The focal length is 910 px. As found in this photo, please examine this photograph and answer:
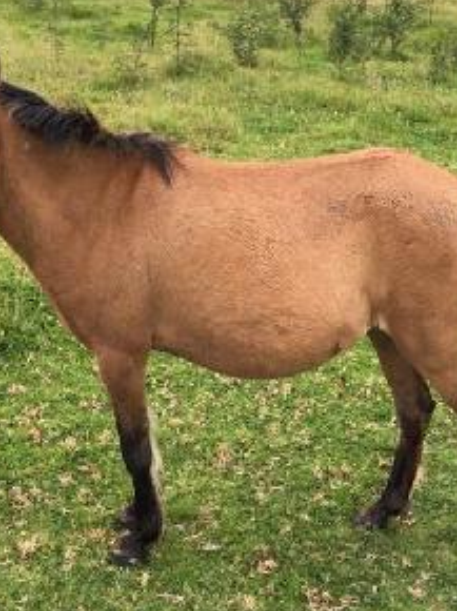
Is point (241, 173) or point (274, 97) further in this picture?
point (274, 97)

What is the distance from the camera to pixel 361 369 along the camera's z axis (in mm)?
6641

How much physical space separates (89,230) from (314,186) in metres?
1.11

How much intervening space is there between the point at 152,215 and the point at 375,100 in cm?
992

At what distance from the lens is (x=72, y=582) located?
4635 mm

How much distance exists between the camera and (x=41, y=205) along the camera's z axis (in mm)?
4344

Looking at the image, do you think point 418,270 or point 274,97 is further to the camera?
point 274,97

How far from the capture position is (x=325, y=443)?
583cm

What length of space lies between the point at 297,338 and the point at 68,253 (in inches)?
45.9

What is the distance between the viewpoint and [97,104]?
1284 centimetres

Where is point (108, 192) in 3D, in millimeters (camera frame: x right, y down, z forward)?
(-585, -551, 4409)

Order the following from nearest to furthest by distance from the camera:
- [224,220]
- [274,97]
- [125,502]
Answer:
[224,220]
[125,502]
[274,97]

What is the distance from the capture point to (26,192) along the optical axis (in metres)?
4.33

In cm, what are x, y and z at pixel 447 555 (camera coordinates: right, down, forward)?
(114, 129, 485)

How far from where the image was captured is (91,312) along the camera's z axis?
4405mm

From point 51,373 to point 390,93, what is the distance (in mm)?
9391

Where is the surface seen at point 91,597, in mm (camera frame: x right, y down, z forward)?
(-656, 1391, 4543)

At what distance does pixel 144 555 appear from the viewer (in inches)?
189

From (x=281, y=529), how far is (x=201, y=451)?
2.80ft

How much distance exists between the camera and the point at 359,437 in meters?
5.89

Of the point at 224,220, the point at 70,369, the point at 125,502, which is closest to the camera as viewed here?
the point at 224,220

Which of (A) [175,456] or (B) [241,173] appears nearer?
(B) [241,173]

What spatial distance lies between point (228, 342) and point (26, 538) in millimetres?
1586
